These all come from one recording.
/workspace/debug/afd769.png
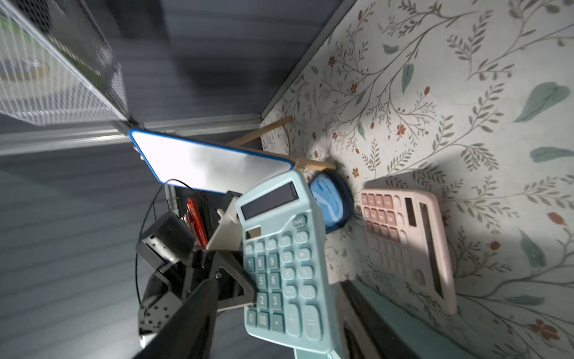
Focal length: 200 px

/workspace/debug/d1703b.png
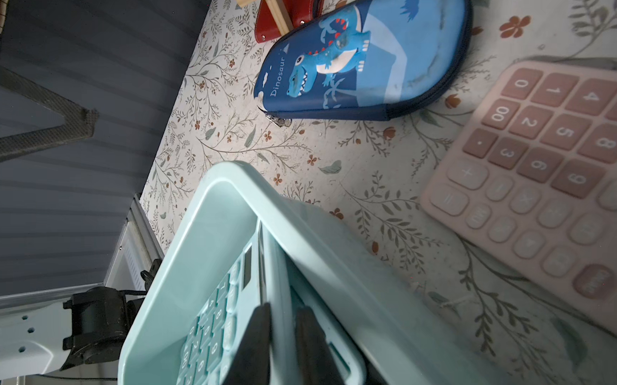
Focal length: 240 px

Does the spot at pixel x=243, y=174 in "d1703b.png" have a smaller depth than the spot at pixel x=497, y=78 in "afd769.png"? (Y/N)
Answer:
Y
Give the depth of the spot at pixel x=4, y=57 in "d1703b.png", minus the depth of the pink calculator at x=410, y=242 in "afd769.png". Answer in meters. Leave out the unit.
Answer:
0.058
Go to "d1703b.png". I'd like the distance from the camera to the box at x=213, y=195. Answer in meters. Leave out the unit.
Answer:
0.148
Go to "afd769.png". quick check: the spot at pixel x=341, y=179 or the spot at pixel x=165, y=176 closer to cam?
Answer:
spot at pixel x=341, y=179
